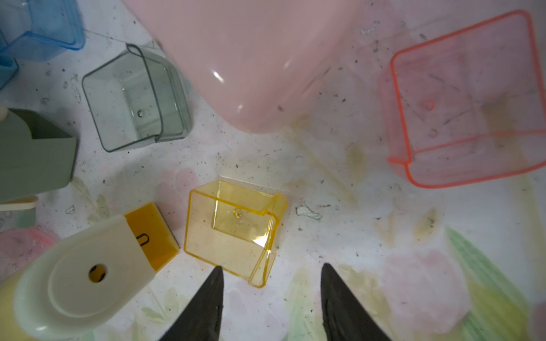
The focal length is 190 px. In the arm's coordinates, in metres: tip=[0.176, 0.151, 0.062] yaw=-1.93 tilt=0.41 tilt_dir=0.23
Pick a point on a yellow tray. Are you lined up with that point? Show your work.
Yellow tray: pixel (233, 233)
Where the gripper would land: (287, 231)
Gap right in the picture ≈ -0.043 m
Gap up in the picture ≈ -0.005 m
Picture right, in the arm's axes = (cos(yaw), sin(yaw)) = (cos(-1.93), sin(-1.93)) = (-0.352, -0.936)
Picture up, in the arm's axes = (-sin(yaw), cos(yaw)) = (0.936, -0.352)
Move = gap right × picture right + gap up × picture up = -0.043 × (-0.352, -0.936) + (-0.005) × (0.936, -0.352) = (0.010, 0.042) m
Target = tip + move = (0.176, 0.151) + (0.010, 0.042) = (0.186, 0.193) m
Distance to move = √(0.010² + 0.042²) = 0.043 m
Lined up (within 0.02 m)? 0.043 ≥ 0.02, so no
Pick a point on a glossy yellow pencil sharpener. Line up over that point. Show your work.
Glossy yellow pencil sharpener: pixel (82, 278)
Where the gripper would land: (287, 231)
Gap right in the picture ≈ -0.093 m
Gap up in the picture ≈ -0.003 m
Picture right, in the arm's axes = (cos(yaw), sin(yaw)) = (cos(-1.93), sin(-1.93)) = (-0.352, -0.936)
Picture up, in the arm's axes = (-sin(yaw), cos(yaw)) = (0.936, -0.352)
Move = gap right × picture right + gap up × picture up = -0.093 × (-0.352, -0.936) + (-0.003) × (0.936, -0.352) = (0.030, 0.088) m
Target = tip + move = (0.176, 0.151) + (0.030, 0.088) = (0.206, 0.239) m
Distance to move = √(0.030² + 0.088²) = 0.093 m
Already lined up (within 0.02 m)? 0.093 ≥ 0.02, so no
